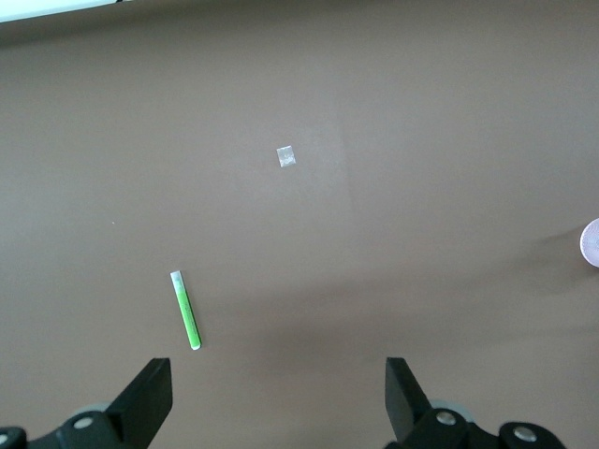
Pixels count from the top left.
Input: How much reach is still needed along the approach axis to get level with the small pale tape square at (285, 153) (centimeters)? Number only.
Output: 42.4
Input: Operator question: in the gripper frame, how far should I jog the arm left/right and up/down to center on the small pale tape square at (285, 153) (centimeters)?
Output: 1.7 to the left and 14.4 up
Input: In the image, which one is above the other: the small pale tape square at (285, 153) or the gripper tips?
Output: the small pale tape square at (285, 153)
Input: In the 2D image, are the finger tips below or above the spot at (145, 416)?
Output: above
